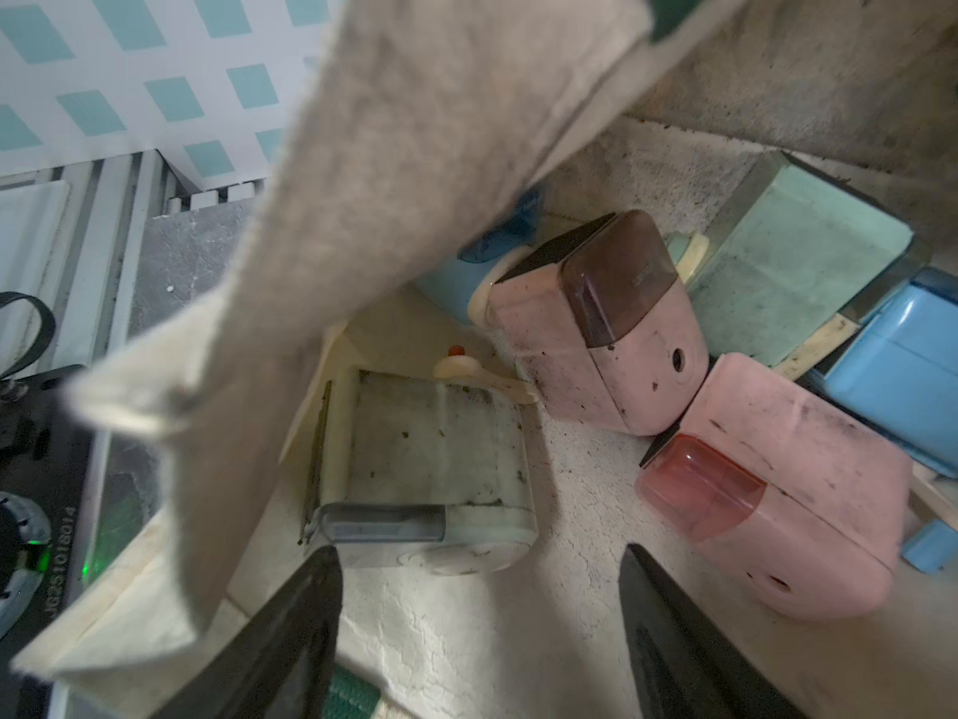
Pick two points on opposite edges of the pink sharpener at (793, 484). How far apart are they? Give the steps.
Real span ~ 7.2 cm
Opposite edges: (734, 577), (840, 411)
Span in pixels = sqrt((840 - 734)**2 + (577 - 411)**2) = 197 px
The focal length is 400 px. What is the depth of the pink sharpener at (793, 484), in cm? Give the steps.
Depth = focal length * real span / span in pixels = 400 * 7.2 / 197 = 14.6 cm
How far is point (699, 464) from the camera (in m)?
0.148
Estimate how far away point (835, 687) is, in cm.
16.0
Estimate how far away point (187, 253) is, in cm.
28.5
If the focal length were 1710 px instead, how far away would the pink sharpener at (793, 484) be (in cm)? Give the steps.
Depth = focal length * real span / span in pixels = 1710 * 7.2 / 197 = 62.5 cm
